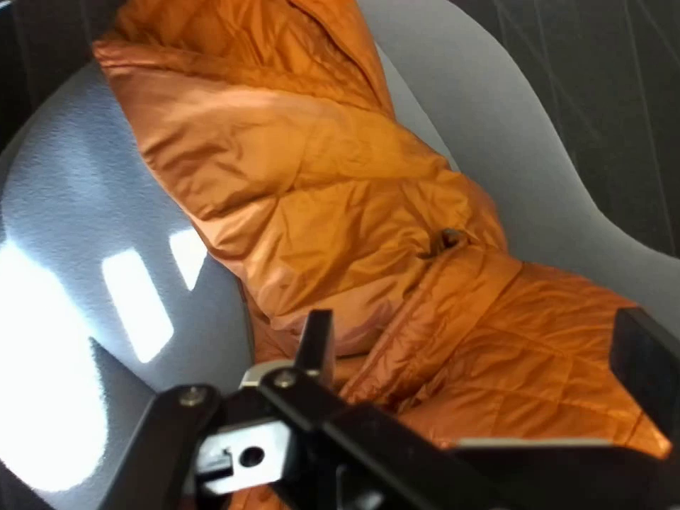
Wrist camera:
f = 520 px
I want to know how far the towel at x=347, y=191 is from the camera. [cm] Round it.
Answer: approximately 51 centimeters
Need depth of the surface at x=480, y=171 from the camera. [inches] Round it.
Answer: approximately 27 inches
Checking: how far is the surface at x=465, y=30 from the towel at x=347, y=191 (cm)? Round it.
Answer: approximately 28 centimeters
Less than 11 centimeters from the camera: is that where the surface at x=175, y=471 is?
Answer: yes
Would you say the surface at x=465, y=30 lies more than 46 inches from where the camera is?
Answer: no
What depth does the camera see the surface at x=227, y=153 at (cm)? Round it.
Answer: approximately 49 centimeters
